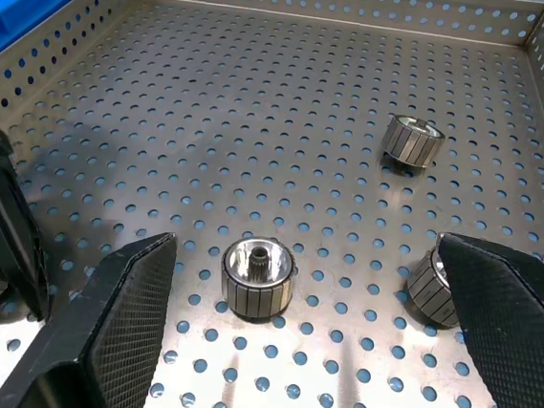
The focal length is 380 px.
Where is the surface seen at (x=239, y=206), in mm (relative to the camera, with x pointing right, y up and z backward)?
(-21, -2, -241)

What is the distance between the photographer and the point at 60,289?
0.652 feet

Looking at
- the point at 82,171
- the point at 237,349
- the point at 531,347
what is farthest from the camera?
the point at 82,171

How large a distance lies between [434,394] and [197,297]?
12.5 cm

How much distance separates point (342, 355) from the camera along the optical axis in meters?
0.18

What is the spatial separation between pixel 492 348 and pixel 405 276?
0.14m

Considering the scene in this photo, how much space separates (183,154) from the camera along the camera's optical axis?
26.9cm

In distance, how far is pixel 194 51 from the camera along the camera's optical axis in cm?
35.9

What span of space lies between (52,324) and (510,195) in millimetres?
282

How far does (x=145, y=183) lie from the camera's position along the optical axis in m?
0.25

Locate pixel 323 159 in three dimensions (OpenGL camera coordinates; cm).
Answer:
(3.7, 3.2, -27.3)

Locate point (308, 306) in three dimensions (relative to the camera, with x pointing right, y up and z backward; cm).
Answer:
(1.9, -5.4, -20.0)

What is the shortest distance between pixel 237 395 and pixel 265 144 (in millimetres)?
170

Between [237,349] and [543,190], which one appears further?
[543,190]

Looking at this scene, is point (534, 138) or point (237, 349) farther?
point (534, 138)

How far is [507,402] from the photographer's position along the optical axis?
0.240ft

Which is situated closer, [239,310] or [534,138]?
[239,310]

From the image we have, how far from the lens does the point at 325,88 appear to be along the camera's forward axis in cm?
32.5

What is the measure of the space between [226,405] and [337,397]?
0.05 metres

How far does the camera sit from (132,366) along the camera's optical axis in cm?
6.9

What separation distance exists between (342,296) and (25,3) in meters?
0.32

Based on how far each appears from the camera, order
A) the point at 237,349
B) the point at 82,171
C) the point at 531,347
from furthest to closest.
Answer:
the point at 82,171 → the point at 237,349 → the point at 531,347

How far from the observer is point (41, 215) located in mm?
229
